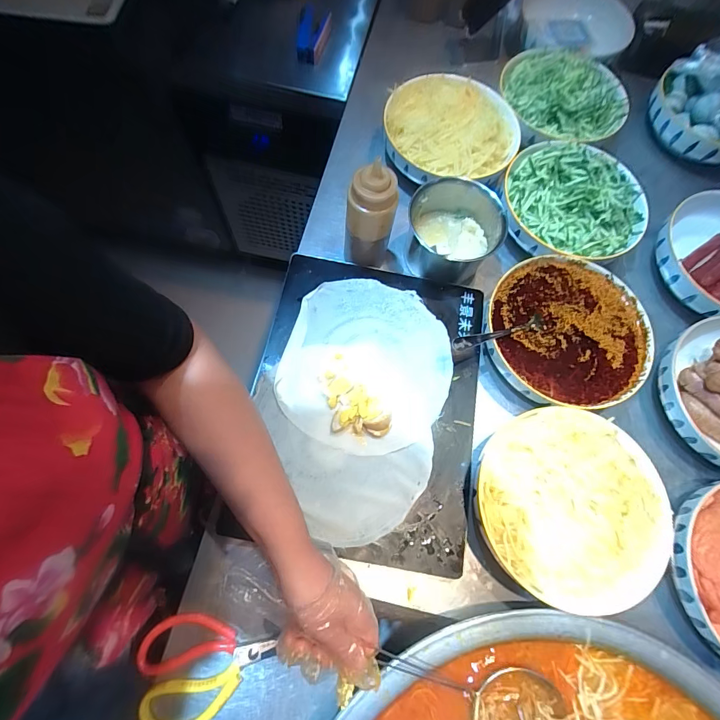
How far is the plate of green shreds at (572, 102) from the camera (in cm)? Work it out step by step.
Endpoints: (500, 94), (627, 94)
Physical size ≈ 22.1 cm
Apparent size = 627 - 500 = 127 px
Focal length ≈ 390 px
Distance from the camera = focal length * physical size / apparent size = 390 * 22.1 / 127 = 67.9 cm
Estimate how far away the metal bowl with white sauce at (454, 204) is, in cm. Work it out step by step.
Endpoints: (455, 177), (455, 284)
Physical size ≈ 15.7 cm
Apparent size = 284 - 177 = 107 px
Distance from the camera = focal length * physical size / apparent size = 390 * 15.7 / 107 = 57.2 cm
